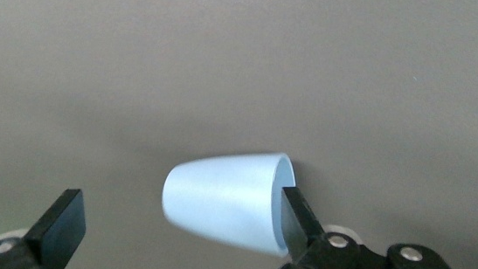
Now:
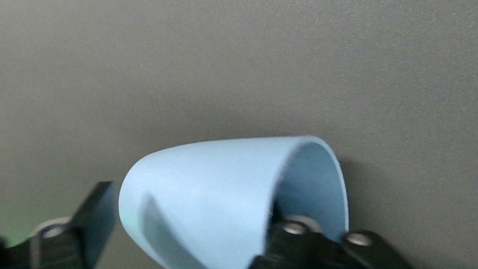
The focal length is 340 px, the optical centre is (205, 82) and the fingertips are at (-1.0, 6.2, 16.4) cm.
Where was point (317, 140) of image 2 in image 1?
[284, 155]
